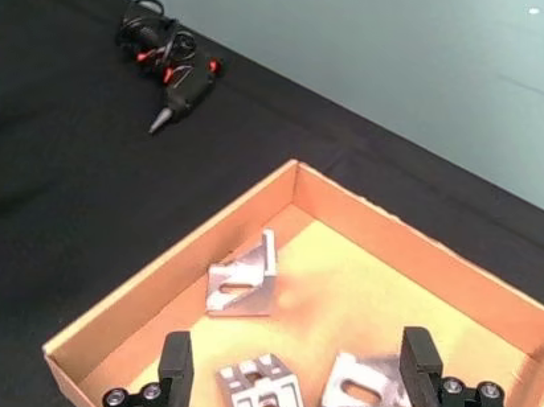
the spot at (348, 371) z-depth = 29.3 cm
the spot at (151, 270) camera distance = 29.1 cm
the spot at (32, 282) observed depth = 32.4 cm
depth to the spot at (283, 159) = 42.8 cm
the spot at (450, 206) z distance from camera = 40.6 cm
depth to the spot at (512, 65) = 63.6 cm
